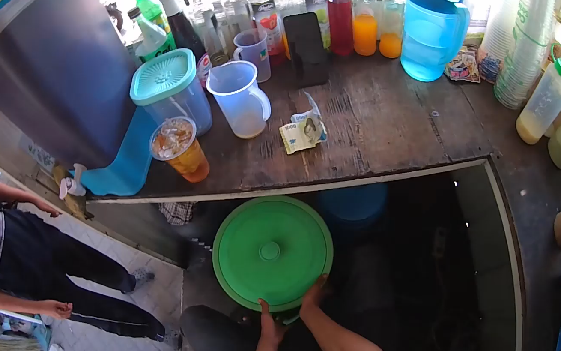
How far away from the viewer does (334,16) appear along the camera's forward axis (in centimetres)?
52.9

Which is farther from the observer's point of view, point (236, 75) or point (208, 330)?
point (208, 330)

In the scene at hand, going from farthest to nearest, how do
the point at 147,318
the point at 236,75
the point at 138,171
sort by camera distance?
the point at 147,318, the point at 138,171, the point at 236,75

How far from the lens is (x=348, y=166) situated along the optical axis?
0.47 m

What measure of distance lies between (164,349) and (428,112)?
155.8cm

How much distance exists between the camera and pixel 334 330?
1.568 feet

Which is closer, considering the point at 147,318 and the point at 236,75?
the point at 236,75

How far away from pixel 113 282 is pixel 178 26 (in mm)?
1320

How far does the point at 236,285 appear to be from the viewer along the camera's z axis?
68.1cm

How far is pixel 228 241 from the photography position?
29.46 inches

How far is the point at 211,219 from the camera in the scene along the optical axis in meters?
1.01

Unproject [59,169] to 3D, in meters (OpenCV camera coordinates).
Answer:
(-0.538, 0.002, 0.480)

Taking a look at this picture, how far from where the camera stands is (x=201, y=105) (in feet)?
1.69

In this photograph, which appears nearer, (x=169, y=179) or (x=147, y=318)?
(x=169, y=179)

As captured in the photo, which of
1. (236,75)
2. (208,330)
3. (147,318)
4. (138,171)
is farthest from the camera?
(147,318)

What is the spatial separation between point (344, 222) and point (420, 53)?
0.53 metres

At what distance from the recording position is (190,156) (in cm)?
43.5

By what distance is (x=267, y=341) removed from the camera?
53.7cm

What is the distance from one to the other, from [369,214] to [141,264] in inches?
48.56

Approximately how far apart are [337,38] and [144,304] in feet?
5.02

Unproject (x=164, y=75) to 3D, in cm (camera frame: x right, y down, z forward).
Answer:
(-22.2, -18.9, 44.8)

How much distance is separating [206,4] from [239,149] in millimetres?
333

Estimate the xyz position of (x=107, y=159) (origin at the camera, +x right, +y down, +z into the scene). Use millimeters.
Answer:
(-318, -23, 411)
